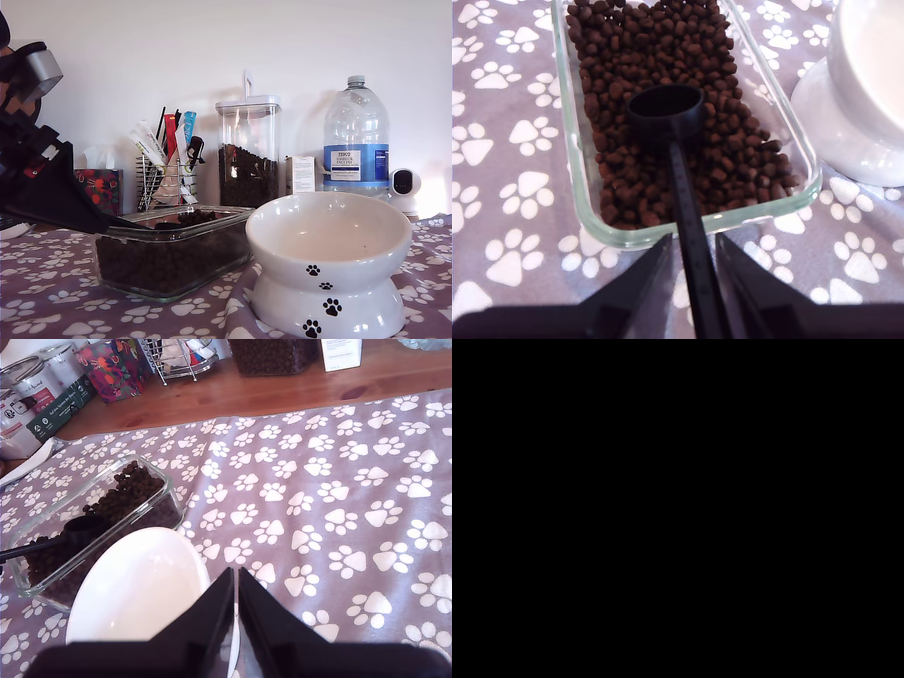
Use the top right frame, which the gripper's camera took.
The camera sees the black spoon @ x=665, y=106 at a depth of 19 centimetres.
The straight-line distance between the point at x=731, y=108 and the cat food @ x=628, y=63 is 7 centimetres.
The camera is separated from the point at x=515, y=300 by 17 centimetres.
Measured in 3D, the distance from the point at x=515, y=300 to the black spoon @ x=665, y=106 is 13 centimetres.
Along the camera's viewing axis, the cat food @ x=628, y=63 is 21 centimetres out.
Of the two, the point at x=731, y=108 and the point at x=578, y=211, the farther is the point at x=731, y=108.
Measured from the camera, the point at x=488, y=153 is 21 centimetres away.
